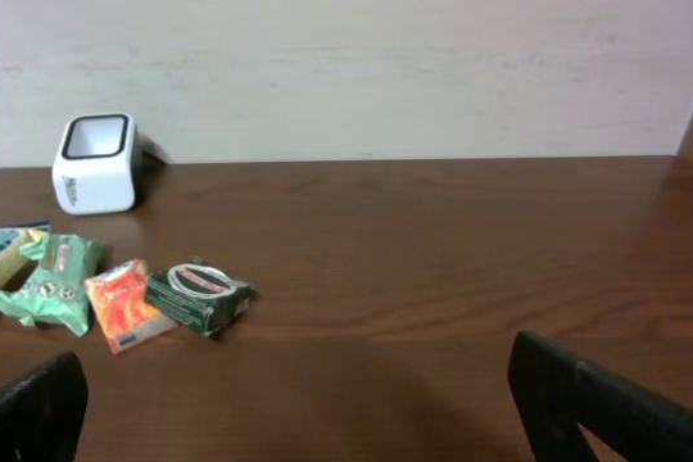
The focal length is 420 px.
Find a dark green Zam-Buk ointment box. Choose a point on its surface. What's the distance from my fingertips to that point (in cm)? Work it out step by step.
Where the fingertips would meet: at (285, 382), depth ~ 9.5 cm
Dark green Zam-Buk ointment box: at (200, 295), depth ~ 31.1 cm
Ahead = object depth - fingertip depth = 31.1 - 9.5 = 21.6 cm
Right of the fingertips ~ -6.3 cm
Down from the fingertips ~ 1.5 cm
Straight-line distance = sqrt(ahead**2 + right**2 + down**2) = sqrt(21.6**2 + (-6.3)**2 + 1.5**2) = 22.5 cm
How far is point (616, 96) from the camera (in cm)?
56.4
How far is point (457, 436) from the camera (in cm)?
25.3
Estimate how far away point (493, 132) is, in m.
0.593
